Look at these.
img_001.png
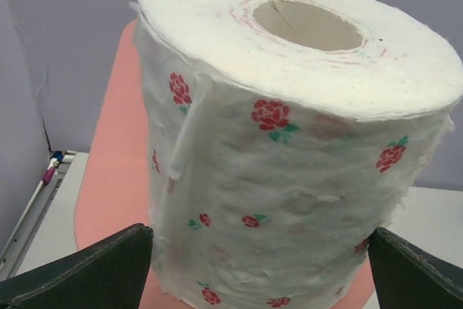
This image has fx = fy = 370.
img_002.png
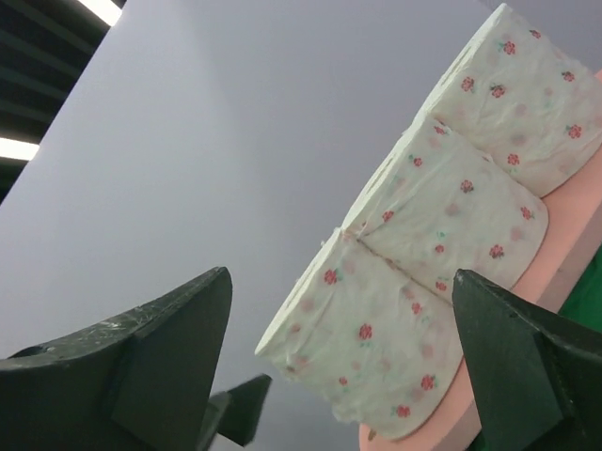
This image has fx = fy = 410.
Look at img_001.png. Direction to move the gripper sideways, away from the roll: left.
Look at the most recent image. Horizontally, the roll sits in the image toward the right.
